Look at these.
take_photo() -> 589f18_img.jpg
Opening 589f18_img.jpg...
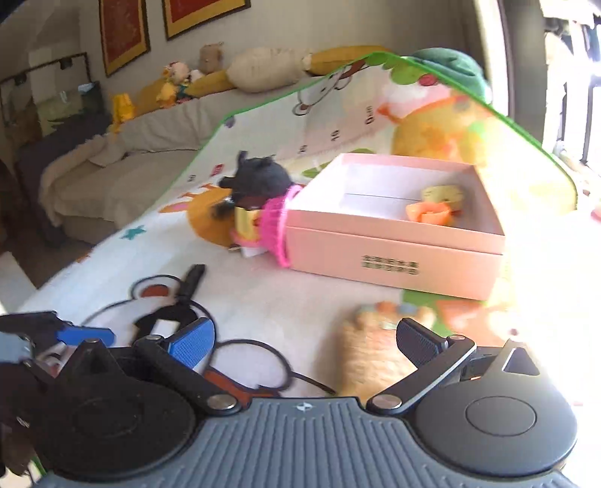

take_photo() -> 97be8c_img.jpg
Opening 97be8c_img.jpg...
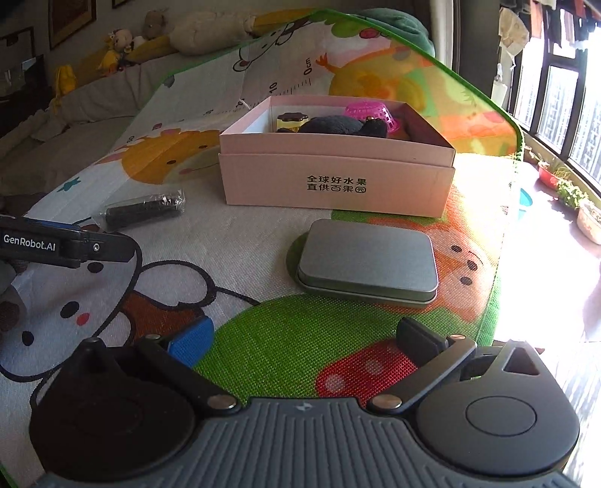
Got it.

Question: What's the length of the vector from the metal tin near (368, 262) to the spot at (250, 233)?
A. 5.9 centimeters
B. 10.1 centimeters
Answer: B

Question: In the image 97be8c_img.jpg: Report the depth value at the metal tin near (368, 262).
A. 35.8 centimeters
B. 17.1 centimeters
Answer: B

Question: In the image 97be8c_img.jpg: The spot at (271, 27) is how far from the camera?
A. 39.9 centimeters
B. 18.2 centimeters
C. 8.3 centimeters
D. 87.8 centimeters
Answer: D

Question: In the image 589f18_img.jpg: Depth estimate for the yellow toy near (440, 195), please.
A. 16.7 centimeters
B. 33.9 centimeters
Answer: B

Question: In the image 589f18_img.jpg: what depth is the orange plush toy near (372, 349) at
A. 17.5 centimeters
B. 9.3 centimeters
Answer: A

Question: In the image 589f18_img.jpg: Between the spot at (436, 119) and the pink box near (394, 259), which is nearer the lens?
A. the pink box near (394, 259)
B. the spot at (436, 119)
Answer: A

